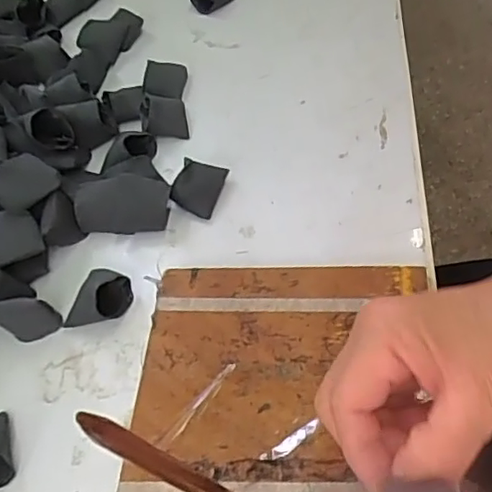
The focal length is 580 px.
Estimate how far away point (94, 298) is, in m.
0.367
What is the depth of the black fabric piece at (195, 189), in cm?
43.3
